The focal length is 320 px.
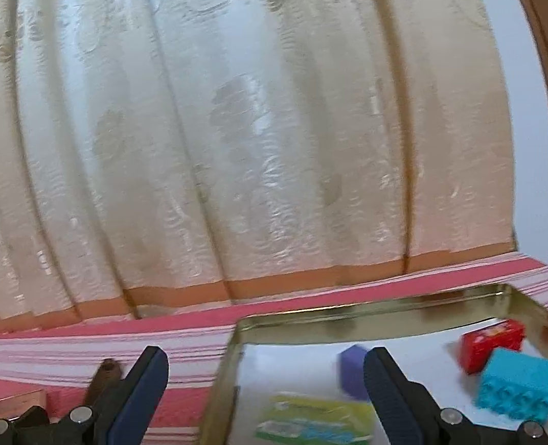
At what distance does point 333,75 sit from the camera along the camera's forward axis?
1.288 feet

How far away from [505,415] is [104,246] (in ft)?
1.65

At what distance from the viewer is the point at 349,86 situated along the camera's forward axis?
15.35 inches

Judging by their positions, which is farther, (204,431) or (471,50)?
(471,50)

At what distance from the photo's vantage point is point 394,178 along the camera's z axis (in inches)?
16.48

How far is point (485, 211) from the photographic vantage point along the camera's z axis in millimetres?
447

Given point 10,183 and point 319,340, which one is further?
point 10,183

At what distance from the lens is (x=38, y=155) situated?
0.34m

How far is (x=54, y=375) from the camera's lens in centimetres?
27.6

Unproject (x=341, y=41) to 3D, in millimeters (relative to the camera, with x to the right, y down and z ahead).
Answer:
(92, -252, 373)

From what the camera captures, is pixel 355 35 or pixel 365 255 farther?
pixel 365 255

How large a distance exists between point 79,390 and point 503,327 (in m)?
0.42

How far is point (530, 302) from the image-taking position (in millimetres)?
218

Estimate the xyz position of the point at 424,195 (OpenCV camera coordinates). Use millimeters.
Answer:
(217, -45, 420)

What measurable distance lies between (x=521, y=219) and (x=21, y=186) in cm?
93.1

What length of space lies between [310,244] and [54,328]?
17.01 inches

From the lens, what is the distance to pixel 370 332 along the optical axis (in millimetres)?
282
